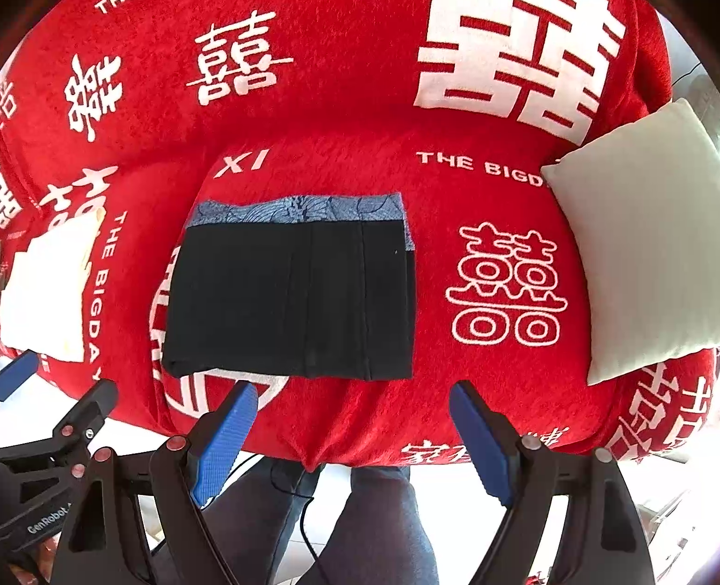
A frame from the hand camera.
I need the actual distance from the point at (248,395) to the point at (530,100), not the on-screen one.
529mm
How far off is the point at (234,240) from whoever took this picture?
297mm
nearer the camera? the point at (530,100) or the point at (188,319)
The point at (188,319)
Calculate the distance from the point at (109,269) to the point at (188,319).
296mm
